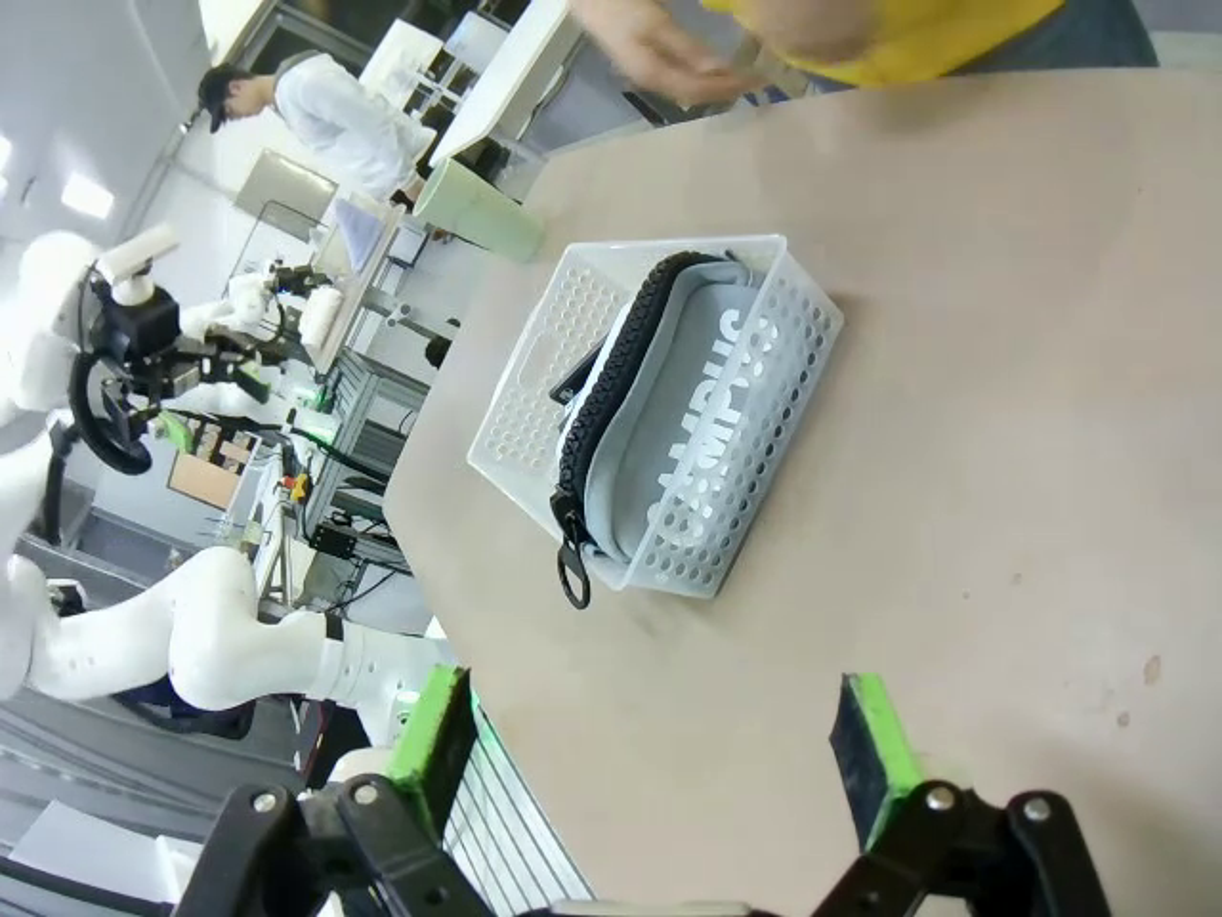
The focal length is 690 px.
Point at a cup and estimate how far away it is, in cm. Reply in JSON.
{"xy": [455, 201], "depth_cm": 79.5}
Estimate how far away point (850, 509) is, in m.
0.35
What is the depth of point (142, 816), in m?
2.39
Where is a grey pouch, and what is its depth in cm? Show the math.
Location: (625, 428)
Edges: (559, 580), (711, 256)
Size in the image = sqrt((711 - 559)**2 + (580 - 256)**2) = 358 px
Actual size ~ 21.7 cm
Distance = focal length * actual size / size in the image = 690 * 21.7 / 358 = 41.8 cm
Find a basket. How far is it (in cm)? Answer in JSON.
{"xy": [766, 363], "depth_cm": 37.4}
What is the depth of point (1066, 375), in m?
0.27
